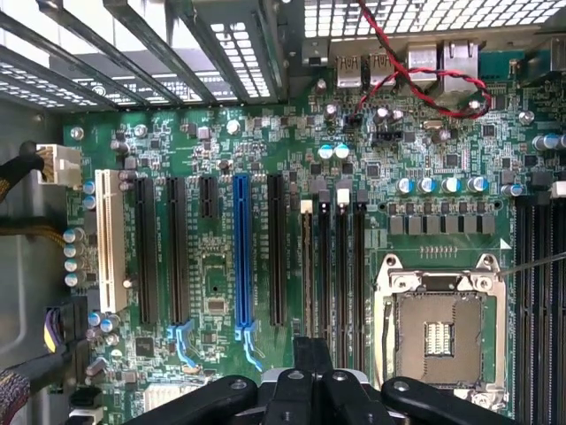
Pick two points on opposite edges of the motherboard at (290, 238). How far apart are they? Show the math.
Real size ≈ 28.3 cm
Opposite edges: (68, 242), (537, 234)
Apparent size = √((537 - 68)² + (242 - 234)²) = 469 px
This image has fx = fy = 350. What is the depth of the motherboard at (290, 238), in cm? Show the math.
Distance = focal length × real size / apparent size = 350 × 28.3 / 469 = 21.1 cm
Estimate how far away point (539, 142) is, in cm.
19.6
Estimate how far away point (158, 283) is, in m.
0.22
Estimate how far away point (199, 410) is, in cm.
8.1
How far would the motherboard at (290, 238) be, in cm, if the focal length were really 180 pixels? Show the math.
Distance = focal length × real size / apparent size = 180 × 28.3 / 469 = 10.9 cm
